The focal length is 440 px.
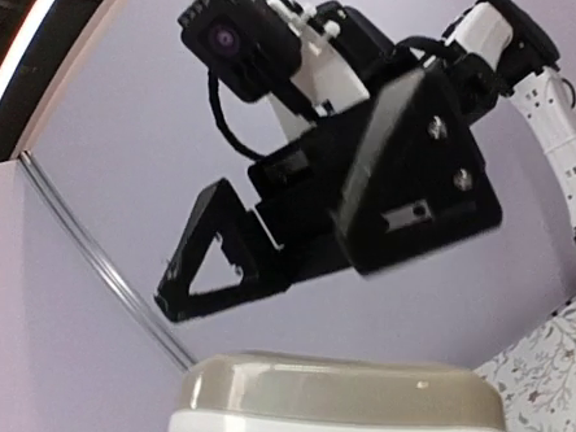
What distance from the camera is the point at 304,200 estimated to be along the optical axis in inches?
8.88

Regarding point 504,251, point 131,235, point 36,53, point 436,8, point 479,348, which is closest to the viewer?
point 436,8

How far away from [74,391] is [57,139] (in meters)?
0.53

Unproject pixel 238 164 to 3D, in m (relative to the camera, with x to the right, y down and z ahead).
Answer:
(-0.087, -0.089, 0.760)

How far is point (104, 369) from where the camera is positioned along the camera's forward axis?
0.76 meters

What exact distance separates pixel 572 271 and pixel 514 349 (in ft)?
0.55

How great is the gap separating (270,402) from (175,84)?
2.559 ft

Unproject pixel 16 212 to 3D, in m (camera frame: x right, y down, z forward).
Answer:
(-0.587, -0.004, 0.837)

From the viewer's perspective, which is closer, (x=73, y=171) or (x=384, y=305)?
(x=384, y=305)

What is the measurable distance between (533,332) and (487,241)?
0.17 meters

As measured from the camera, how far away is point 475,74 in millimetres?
271

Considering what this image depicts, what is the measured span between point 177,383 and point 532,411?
68.4 cm

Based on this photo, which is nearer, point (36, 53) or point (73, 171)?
point (73, 171)

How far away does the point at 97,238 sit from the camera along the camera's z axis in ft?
3.05

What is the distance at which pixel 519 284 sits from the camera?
666mm

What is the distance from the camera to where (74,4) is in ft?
7.15

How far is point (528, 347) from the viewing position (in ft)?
1.92

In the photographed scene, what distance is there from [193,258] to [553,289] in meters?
0.66

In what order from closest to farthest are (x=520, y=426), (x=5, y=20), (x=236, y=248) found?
(x=236, y=248) < (x=520, y=426) < (x=5, y=20)

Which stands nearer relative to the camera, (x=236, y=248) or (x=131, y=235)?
(x=236, y=248)

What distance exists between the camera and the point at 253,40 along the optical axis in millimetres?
184

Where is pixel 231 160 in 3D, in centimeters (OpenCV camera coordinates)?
(-9.9, -9.6, 76.3)

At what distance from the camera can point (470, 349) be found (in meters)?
0.72
